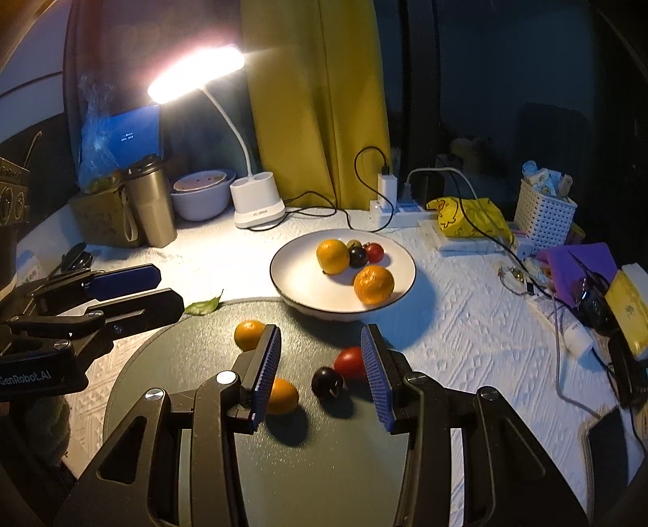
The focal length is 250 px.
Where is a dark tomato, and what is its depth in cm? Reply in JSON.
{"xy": [359, 257], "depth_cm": 31.6}
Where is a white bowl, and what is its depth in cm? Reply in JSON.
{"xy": [320, 295], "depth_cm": 29.2}
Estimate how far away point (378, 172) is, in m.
0.439
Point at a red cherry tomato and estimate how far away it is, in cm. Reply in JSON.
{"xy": [349, 365], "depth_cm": 19.2}
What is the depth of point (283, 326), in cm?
26.2
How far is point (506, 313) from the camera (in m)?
0.244
